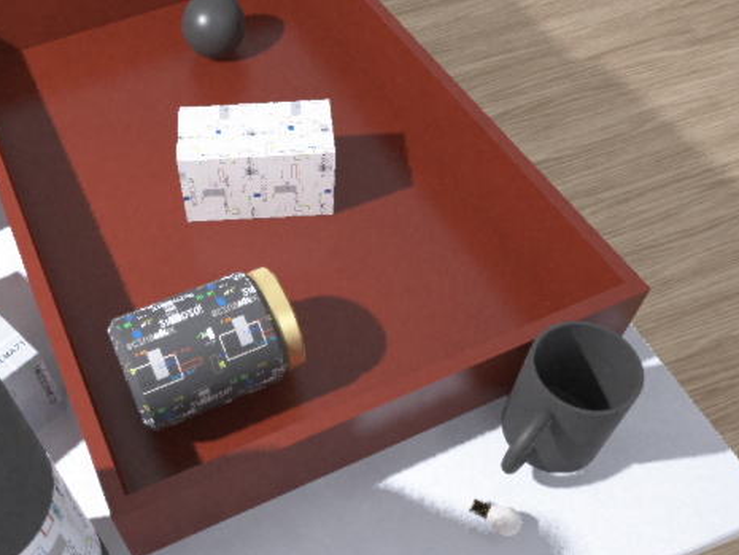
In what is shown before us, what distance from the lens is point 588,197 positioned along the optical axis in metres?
1.717

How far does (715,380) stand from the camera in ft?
4.793

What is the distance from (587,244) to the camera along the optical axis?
2.007 feet

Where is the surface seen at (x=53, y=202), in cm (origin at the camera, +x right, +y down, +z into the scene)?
(-29.2, -7.0, 69.8)

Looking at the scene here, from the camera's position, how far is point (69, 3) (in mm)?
824

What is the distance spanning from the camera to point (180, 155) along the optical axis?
63.7 centimetres

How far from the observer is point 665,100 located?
1919 millimetres

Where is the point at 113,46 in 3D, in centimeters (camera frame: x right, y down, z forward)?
(-28.0, -25.3, 84.1)

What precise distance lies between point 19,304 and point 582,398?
456 millimetres

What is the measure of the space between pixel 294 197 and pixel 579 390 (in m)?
0.280

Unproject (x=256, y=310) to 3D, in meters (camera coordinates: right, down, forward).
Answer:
(-0.078, 0.023, 0.536)

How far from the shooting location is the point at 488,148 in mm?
684

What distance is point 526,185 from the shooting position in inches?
25.73

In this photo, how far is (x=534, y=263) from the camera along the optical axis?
2.241 feet
